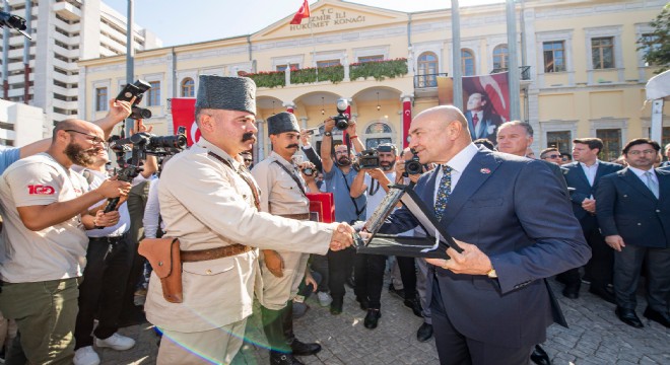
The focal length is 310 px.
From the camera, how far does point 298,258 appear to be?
3.39 m

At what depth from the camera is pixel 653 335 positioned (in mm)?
3711

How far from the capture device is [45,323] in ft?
7.14

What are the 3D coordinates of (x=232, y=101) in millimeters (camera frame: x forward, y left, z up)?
(2166, 708, 560)

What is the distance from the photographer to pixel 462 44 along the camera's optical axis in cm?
2031

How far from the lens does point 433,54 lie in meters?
20.6

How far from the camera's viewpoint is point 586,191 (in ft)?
16.6

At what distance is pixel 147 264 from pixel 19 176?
4.20 metres

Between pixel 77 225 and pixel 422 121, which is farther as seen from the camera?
pixel 77 225

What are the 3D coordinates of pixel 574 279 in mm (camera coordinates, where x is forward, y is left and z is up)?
(4773, -3658, -1484)

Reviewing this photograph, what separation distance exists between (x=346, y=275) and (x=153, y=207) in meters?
3.05

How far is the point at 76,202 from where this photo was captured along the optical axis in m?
2.29

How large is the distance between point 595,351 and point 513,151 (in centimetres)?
231

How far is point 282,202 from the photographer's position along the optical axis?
3617mm

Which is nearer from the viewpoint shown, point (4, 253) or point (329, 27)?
point (4, 253)

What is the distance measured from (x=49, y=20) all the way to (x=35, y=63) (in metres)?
6.72

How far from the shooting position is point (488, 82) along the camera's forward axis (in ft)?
55.9

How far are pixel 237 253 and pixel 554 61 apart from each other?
78.8ft

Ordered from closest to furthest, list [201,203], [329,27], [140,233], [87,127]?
[201,203] < [87,127] < [140,233] < [329,27]

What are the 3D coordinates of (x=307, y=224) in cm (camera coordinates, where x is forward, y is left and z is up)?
(192, 17, -26)

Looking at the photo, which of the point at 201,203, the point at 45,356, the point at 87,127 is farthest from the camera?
the point at 87,127

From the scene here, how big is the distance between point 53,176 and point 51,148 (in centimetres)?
34

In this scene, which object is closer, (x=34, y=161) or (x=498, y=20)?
(x=34, y=161)
